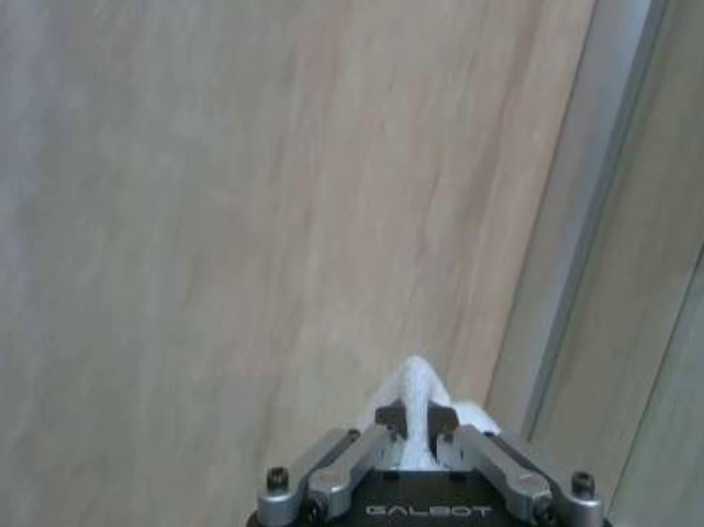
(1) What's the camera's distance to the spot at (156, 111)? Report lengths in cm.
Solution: Maybe 18.7 cm.
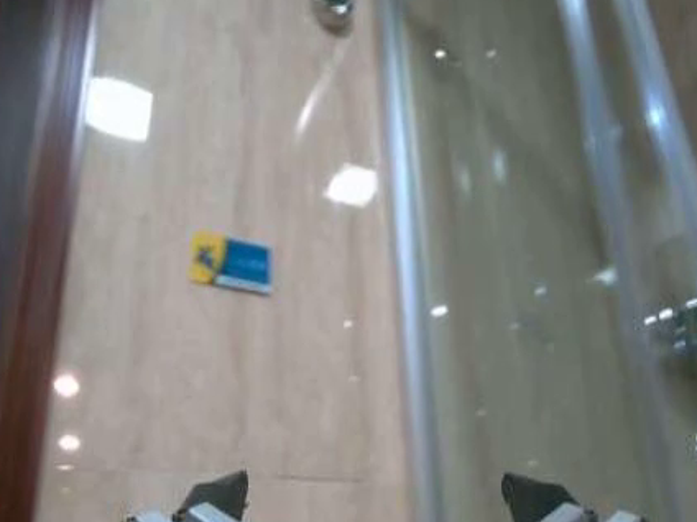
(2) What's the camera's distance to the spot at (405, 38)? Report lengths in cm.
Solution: Maybe 105.7 cm.
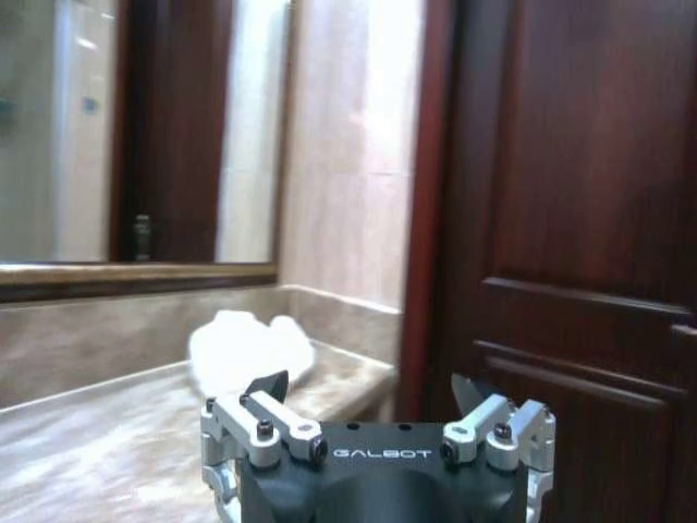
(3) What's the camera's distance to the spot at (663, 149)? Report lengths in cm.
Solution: Maybe 79.5 cm.
